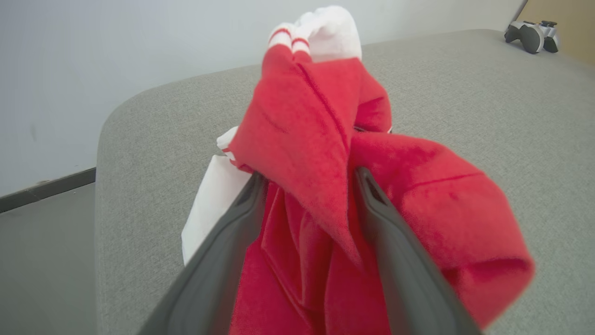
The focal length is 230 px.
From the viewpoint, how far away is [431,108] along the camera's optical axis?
27.0 centimetres

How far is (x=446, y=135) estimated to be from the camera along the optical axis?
0.788 ft

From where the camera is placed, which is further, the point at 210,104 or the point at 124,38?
the point at 124,38

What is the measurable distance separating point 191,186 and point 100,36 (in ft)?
1.57

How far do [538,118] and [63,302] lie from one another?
851mm

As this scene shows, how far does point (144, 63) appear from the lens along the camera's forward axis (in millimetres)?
516

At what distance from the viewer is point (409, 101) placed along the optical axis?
27.7cm

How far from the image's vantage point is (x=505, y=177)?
0.688ft

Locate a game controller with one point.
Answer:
(532, 35)

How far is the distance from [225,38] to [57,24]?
0.32 m

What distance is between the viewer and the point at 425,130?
0.798ft

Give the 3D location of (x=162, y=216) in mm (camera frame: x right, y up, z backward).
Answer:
(-109, -40, -184)

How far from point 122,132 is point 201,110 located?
9.1cm

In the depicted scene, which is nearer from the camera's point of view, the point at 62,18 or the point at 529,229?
the point at 529,229

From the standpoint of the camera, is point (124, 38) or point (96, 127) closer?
point (124, 38)

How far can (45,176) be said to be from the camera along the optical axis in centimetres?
57.1

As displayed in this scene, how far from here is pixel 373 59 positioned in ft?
1.13

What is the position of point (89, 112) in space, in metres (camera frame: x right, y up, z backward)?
(-0.492, 0.127, -0.528)
